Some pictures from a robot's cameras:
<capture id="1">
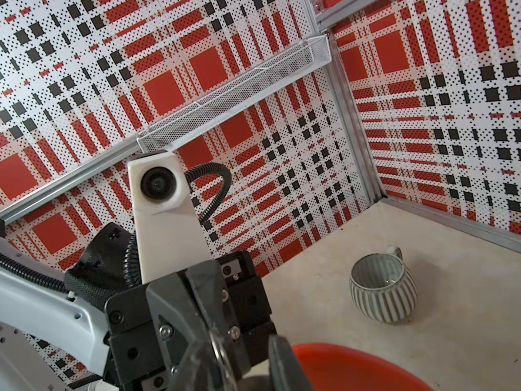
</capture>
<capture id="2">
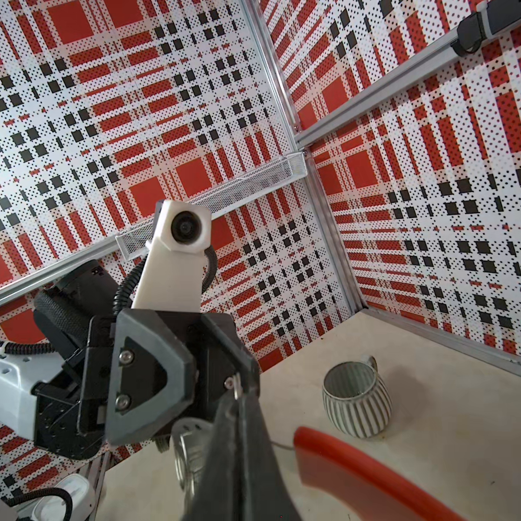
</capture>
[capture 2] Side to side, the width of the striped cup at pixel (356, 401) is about 0.098 m.
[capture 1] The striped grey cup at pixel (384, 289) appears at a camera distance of 0.447 m.
